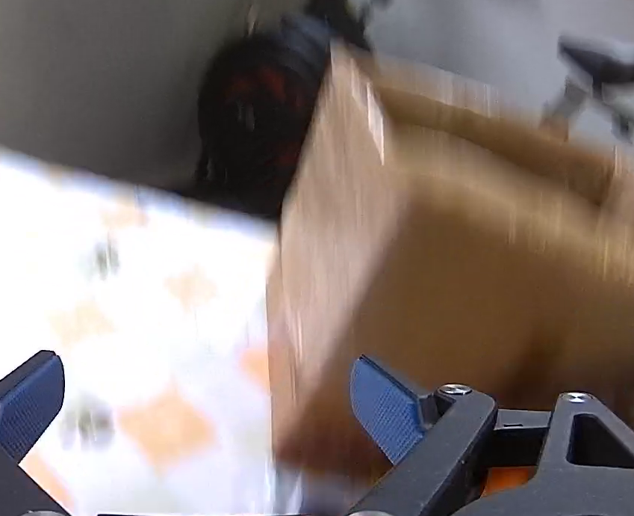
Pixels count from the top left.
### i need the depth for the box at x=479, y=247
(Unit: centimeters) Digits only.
26.0

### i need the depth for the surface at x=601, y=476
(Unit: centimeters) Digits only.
7.2

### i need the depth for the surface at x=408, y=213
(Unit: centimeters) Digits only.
24.6

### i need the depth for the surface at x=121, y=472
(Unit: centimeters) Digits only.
30.4

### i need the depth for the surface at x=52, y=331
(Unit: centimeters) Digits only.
36.9

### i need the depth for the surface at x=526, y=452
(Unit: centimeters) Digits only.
9.7

